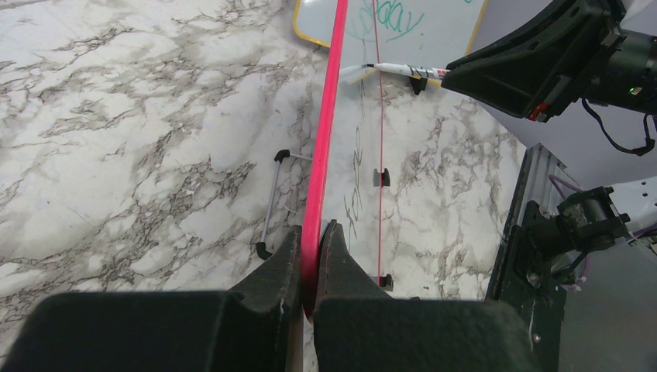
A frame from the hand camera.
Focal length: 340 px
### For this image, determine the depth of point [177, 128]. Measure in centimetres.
40.4 centimetres from the camera.

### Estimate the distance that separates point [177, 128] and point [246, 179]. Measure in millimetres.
Best guess: 103 millimetres.

